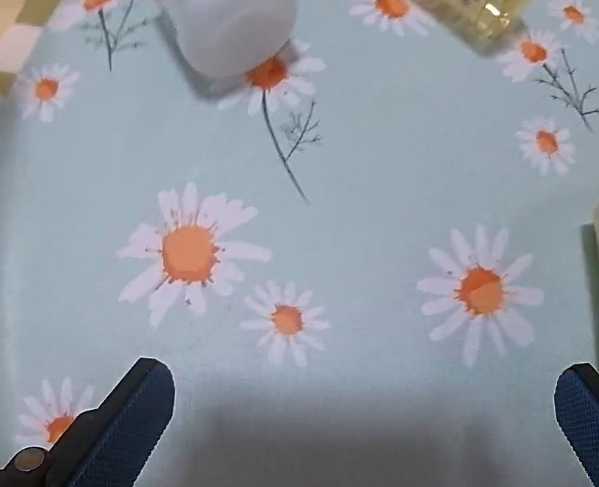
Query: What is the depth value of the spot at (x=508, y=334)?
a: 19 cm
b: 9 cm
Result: a
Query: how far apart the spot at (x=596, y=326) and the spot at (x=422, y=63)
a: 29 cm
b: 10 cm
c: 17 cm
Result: c
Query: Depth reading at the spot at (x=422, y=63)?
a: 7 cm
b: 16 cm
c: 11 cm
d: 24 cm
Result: d
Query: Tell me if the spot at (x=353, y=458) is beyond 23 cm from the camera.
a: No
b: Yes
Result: a
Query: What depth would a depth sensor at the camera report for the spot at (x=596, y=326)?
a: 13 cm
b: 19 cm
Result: b
